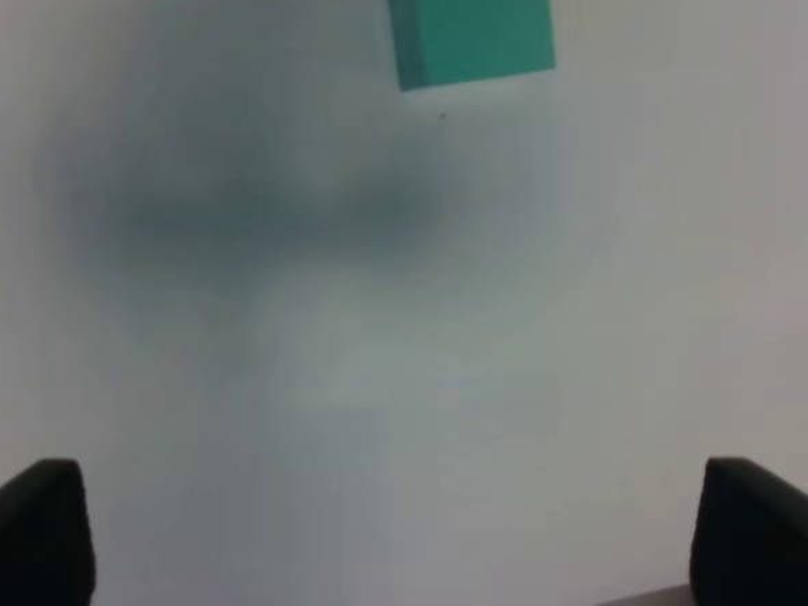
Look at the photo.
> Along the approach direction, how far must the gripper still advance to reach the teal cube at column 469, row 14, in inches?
6.3 inches.
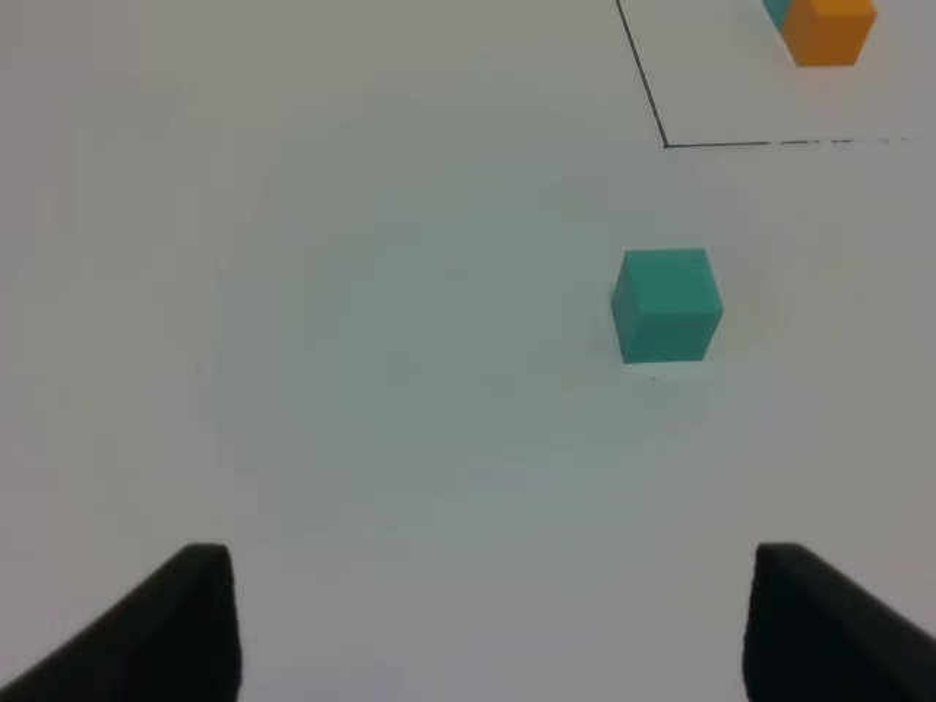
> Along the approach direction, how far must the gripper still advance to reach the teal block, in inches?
11.1 inches.
